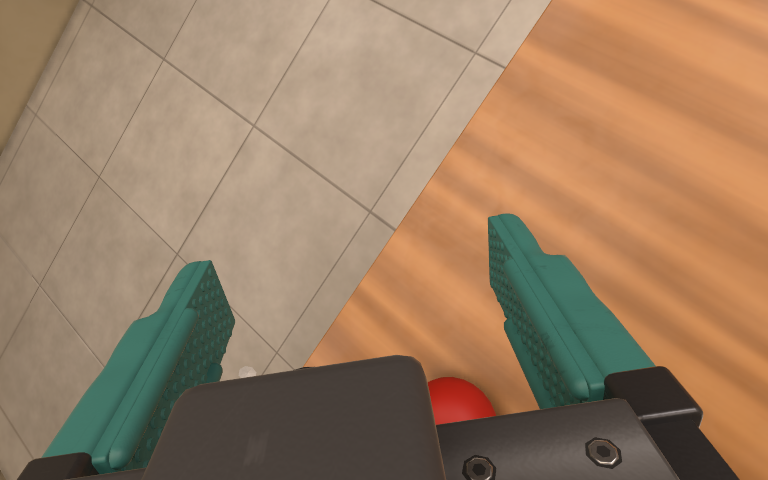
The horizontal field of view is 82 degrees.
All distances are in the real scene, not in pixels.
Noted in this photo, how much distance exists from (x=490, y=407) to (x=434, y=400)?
0.167 ft

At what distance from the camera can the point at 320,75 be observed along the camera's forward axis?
5.215 feet

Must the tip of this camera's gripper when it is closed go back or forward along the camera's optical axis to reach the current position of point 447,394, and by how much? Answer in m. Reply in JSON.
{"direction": "forward", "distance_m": 0.224}

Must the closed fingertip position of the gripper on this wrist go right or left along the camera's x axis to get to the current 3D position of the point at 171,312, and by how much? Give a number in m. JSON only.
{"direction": "left", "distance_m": 0.051}

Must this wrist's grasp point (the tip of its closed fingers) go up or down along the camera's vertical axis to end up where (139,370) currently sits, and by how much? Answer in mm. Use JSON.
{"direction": "down", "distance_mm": 21}

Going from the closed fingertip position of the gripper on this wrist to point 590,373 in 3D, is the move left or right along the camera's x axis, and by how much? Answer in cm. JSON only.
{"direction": "right", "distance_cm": 5.1}

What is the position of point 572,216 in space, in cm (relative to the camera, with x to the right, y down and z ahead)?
(17.3, -2.2, 40.6)

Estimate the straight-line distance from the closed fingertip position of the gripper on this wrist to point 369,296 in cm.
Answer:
31.9

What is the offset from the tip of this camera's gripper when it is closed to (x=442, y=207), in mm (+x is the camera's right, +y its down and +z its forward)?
(70, -44, 294)

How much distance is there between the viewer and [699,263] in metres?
0.367

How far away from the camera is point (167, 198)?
181.2 centimetres

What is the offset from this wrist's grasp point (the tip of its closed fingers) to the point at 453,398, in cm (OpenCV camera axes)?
(6.9, 12.4, 21.9)

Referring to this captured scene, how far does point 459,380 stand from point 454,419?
42 mm

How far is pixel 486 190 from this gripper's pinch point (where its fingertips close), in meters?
0.307

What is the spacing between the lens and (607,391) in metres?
0.084

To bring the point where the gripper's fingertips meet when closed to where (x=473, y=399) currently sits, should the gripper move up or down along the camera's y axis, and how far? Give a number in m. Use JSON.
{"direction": "down", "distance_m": 0.127}

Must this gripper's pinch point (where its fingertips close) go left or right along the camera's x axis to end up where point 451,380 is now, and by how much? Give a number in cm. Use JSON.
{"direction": "right", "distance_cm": 7.1}

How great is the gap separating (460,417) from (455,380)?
1.51 inches

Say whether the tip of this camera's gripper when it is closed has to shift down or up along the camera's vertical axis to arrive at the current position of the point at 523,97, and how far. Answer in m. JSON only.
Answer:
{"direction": "up", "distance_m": 0.150}

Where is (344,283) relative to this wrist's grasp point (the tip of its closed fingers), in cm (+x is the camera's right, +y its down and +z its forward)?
(-12.3, 13.5, 132.6)
